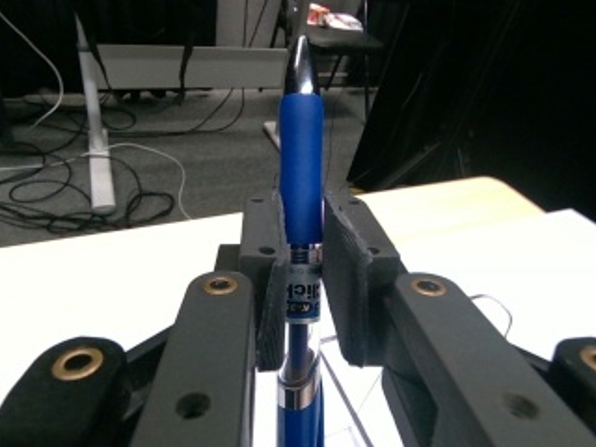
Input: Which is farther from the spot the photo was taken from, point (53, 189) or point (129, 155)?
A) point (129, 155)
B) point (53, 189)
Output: A)
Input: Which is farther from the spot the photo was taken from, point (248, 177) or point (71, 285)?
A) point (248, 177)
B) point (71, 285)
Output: A)
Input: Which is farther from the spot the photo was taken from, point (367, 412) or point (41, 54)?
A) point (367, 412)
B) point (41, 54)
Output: B)
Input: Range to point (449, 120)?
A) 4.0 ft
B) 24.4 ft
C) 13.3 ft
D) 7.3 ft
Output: A)
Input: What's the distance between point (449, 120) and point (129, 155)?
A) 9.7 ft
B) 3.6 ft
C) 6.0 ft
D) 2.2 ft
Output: B)
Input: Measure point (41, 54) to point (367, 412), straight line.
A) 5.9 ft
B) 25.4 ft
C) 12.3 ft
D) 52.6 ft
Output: A)
